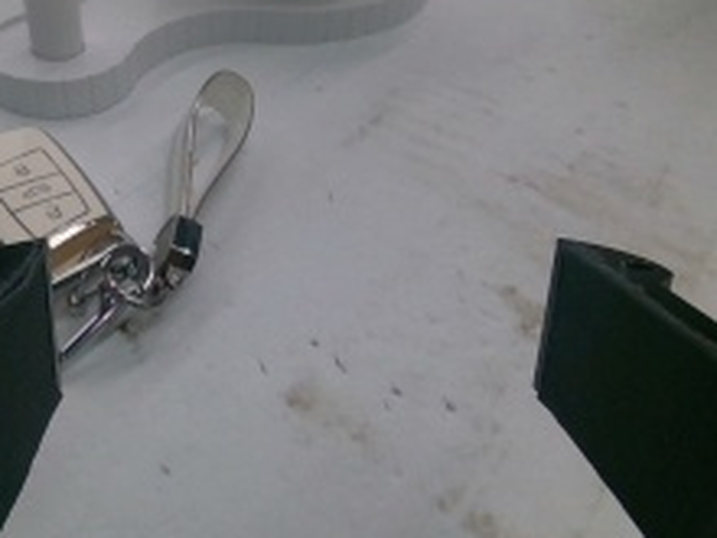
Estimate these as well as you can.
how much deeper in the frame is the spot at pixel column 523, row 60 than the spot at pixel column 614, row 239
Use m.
0.078m.

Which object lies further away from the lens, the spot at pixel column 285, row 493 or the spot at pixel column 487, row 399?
The spot at pixel column 487, row 399.

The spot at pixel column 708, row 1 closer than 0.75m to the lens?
Yes.

